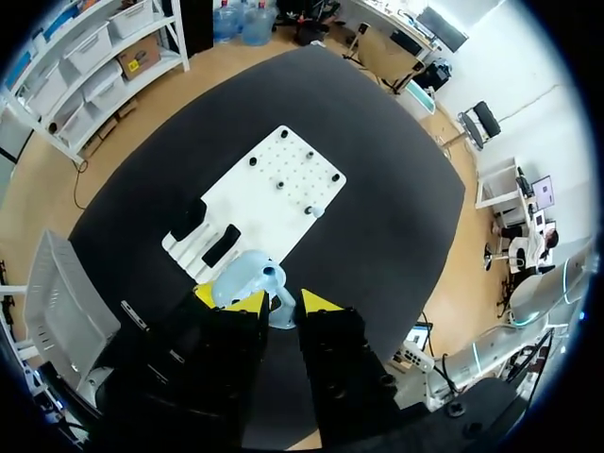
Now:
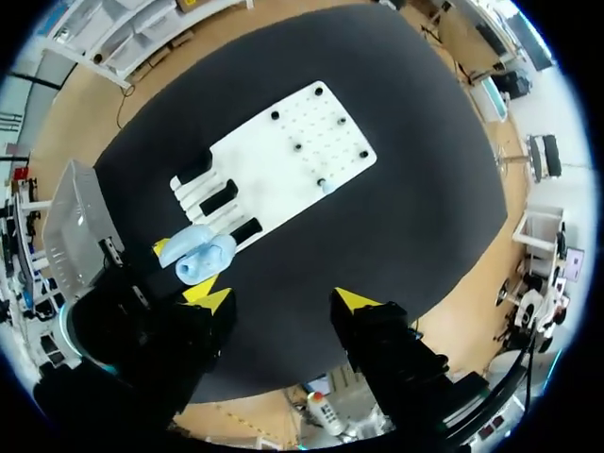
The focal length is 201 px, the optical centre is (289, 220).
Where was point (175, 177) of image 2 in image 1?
[167, 236]
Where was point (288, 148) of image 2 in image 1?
[271, 188]
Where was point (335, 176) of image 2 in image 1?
[317, 202]
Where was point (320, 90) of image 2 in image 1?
[285, 132]
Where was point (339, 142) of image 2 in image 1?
[312, 173]
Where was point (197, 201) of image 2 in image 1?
[196, 256]
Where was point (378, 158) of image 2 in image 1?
[348, 178]
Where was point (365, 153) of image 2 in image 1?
[336, 176]
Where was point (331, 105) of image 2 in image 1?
[297, 143]
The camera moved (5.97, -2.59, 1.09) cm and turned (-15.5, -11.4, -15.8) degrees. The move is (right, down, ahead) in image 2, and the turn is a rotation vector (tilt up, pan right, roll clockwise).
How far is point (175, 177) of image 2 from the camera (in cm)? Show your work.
Same point in image 1: (167, 236)
Lens distortion: too large to triangulate
Depth ≈ 27.8 cm
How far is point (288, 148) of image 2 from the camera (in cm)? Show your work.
Same point in image 1: (271, 188)
Lens distortion: small
Corrected for the turn = (271, 188) rotated by (15.5, 11.4, 15.8) degrees = (329, 130)
Parallax in x = 329 - 288 = 41 px
Pixels from centre = 329 - 289 = 40 px
Depth = (focal length * move right - pixels from centre * move ahead) / parallax = (201 * 5.97 - 40 * 1.09) / 41 = (1199.97 - 43.6) / 41 = 1156.37 / 41 = 28.2 cm
